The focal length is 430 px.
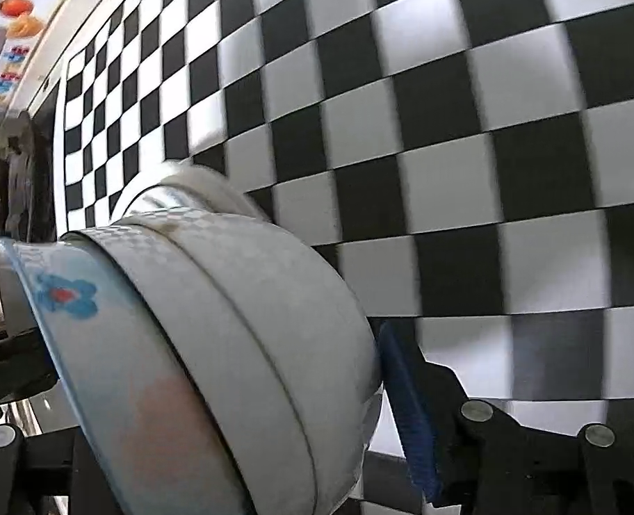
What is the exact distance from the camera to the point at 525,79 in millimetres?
153

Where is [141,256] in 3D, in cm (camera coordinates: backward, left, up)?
(-7.6, 3.3, 0.0)

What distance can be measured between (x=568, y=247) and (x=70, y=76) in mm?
622

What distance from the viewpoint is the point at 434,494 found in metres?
0.070

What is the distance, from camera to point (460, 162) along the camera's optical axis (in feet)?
0.585

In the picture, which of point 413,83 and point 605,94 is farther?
point 413,83

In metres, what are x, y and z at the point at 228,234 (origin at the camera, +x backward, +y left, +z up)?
(-0.096, 0.020, 0.005)

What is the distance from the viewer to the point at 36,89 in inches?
26.49

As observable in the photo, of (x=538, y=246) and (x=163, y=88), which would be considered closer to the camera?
(x=538, y=246)

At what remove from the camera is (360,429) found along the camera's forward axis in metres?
0.096

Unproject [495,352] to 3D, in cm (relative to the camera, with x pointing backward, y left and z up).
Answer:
(-17.5, -7.8, -4.3)

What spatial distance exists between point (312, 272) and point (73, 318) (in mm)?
57

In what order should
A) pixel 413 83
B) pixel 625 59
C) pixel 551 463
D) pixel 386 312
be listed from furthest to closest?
pixel 386 312
pixel 413 83
pixel 625 59
pixel 551 463

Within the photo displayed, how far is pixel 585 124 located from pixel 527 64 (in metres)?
0.036

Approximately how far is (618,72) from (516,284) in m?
0.098

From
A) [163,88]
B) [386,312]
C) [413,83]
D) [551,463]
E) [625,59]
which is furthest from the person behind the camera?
[163,88]

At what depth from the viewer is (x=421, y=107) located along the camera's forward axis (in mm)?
187

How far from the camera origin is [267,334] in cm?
8.2

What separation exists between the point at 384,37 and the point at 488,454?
7.61 inches

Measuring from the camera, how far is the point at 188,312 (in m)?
0.073

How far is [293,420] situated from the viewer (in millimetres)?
78

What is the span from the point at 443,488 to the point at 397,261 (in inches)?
5.66
